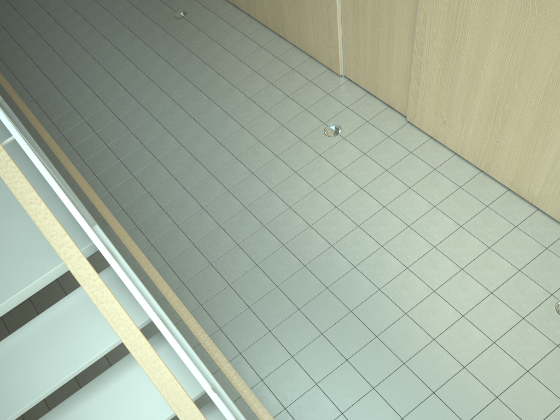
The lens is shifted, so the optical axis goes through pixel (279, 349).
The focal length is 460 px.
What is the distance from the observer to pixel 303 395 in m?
3.76

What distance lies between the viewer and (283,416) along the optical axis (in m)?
3.71

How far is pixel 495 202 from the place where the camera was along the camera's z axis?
4.22m

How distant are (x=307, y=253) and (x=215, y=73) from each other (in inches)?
118

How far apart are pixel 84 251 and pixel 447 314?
2783 millimetres

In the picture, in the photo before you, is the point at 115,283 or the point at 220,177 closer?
the point at 115,283

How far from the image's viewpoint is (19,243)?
9.11 ft

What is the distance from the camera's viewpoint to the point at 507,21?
3280mm

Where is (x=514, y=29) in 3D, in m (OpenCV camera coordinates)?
(1.65, -2.25, 3.27)

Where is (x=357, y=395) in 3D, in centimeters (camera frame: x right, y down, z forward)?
(61, 37, 368)

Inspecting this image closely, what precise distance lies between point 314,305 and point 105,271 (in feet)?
6.16

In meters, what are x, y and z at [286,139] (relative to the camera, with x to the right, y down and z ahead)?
(0.07, -2.25, 4.99)

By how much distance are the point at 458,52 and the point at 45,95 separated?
16.8 ft

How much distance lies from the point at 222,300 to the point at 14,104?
440 centimetres

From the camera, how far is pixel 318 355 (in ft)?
12.7

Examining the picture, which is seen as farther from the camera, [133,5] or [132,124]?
[133,5]

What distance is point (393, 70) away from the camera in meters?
4.55

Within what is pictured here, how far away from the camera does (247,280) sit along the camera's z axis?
170 inches

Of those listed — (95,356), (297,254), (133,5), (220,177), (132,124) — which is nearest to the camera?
(95,356)

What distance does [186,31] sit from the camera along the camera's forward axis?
240 inches

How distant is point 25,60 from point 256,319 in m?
5.51

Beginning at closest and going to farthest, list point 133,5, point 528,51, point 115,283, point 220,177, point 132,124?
point 115,283 → point 528,51 → point 220,177 → point 132,124 → point 133,5

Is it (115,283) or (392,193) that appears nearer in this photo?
(115,283)
